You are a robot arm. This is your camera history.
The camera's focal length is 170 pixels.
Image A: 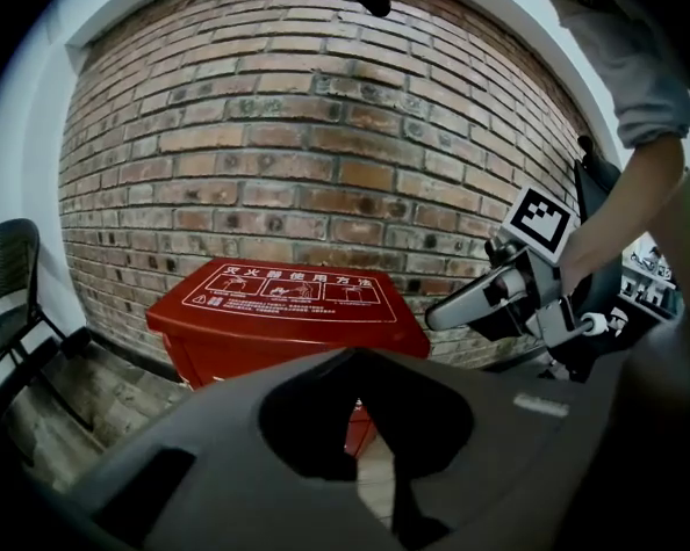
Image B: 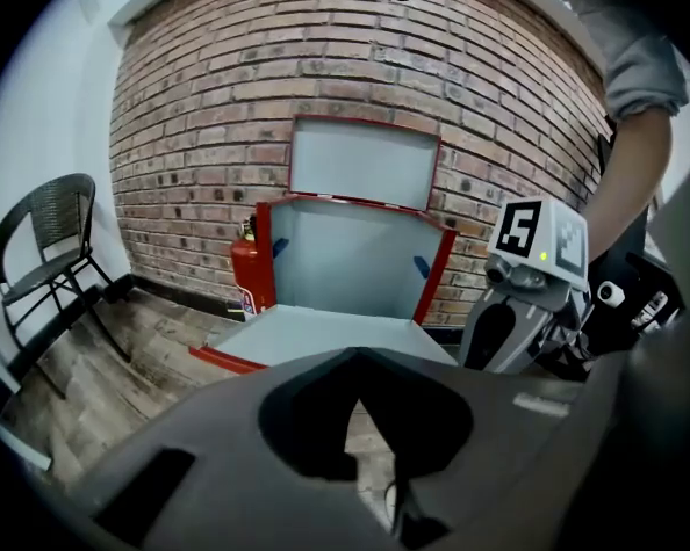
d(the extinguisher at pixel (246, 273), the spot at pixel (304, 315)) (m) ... 0.18
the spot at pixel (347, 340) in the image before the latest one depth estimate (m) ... 0.18
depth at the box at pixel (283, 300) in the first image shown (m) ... 0.23
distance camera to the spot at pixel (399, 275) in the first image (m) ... 0.41
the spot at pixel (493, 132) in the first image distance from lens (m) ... 0.29
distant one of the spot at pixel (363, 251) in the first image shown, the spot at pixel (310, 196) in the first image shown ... spot at pixel (363, 251) in the first image shown
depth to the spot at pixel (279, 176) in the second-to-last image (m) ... 0.30
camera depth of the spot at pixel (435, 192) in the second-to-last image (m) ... 0.34
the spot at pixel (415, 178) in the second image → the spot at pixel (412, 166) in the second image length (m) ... 0.03
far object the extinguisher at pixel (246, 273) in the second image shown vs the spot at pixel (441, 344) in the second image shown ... spot at pixel (441, 344) in the second image shown
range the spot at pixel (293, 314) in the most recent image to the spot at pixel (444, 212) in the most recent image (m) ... 0.47
